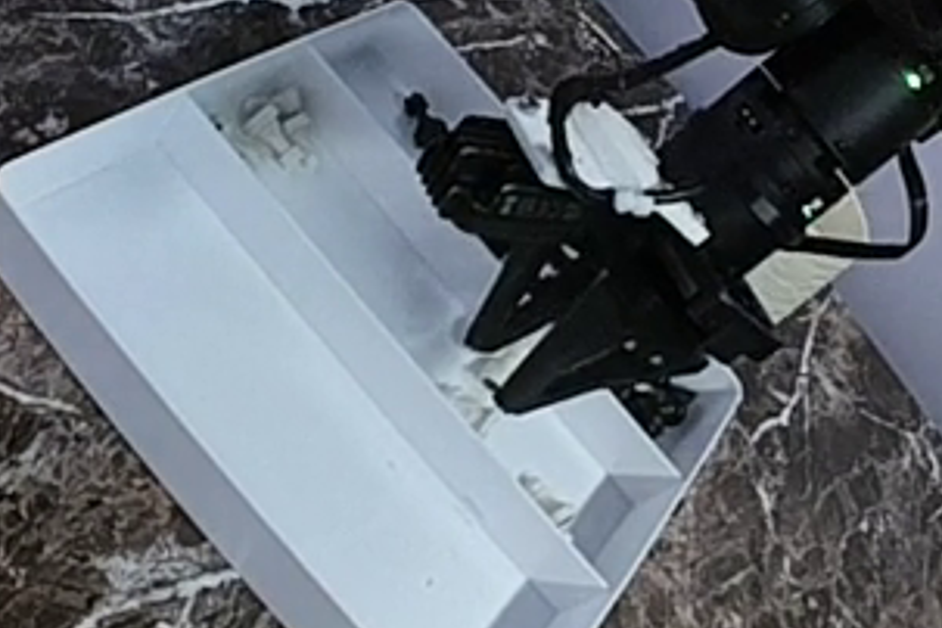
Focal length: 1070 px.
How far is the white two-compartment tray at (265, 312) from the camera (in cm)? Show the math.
Real size ≈ 26.8 cm
Opposite edges: (163, 96), (605, 614)
Apparent size = √((605 - 163)² + (614 - 96)²) = 681 px
Distance from the camera = focal length × real size / apparent size = 1070 × 26.8 / 681 = 42.1 cm
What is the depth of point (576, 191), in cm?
32.3
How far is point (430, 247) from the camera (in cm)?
48.9
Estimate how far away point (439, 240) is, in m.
0.488
